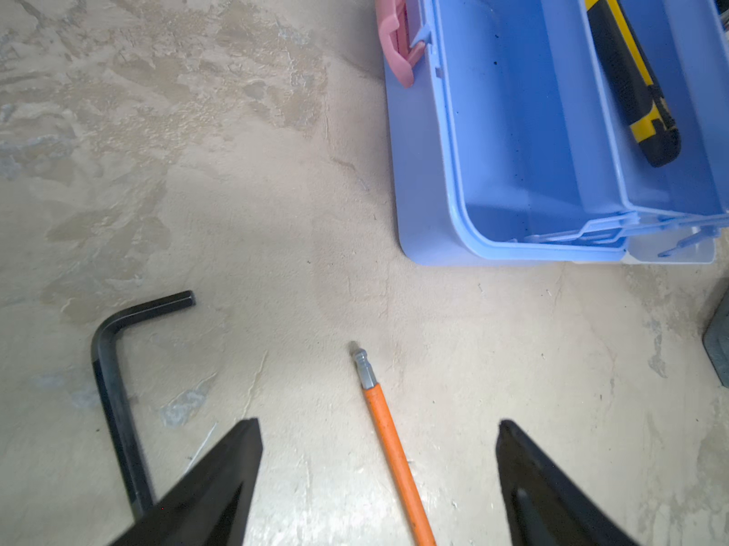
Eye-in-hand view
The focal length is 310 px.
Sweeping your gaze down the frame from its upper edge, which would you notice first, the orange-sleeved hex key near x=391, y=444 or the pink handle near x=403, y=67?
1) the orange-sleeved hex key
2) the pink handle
2
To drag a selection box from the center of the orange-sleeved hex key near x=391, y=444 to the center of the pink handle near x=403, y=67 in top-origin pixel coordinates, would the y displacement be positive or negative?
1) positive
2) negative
2
